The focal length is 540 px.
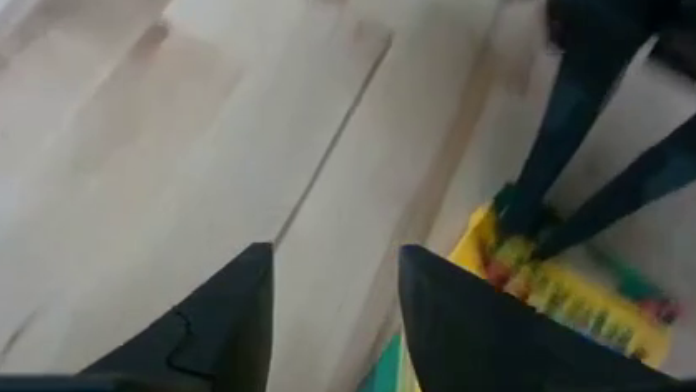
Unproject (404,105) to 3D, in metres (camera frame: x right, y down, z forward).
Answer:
(0.021, -0.035, 0.211)

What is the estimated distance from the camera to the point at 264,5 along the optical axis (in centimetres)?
21.7

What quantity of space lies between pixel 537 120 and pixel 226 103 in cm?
12.2

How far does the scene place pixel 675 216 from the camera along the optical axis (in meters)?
0.21

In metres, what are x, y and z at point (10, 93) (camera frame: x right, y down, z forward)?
(-0.123, -0.037, 0.181)

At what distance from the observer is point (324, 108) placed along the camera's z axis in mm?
204

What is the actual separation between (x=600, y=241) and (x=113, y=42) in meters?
0.20

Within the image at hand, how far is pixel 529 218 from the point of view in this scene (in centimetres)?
19.8

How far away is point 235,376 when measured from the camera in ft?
0.23

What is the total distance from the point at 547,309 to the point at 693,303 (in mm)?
56

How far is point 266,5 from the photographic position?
21.8 centimetres

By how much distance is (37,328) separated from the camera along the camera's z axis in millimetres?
155

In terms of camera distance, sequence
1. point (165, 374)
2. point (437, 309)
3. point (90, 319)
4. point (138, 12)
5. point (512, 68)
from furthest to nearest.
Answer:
point (512, 68) → point (138, 12) → point (90, 319) → point (437, 309) → point (165, 374)

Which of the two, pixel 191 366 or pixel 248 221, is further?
pixel 248 221

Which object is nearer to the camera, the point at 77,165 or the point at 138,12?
the point at 77,165

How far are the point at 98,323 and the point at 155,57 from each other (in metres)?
0.10

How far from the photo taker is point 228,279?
0.283ft

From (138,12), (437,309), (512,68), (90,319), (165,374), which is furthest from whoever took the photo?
(512,68)

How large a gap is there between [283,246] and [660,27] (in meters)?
0.14

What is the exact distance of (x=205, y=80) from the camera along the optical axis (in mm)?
199

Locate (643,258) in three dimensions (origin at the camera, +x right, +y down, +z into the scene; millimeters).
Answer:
(104, 22, 205)

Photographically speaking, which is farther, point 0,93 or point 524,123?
point 524,123

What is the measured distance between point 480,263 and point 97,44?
0.536 ft
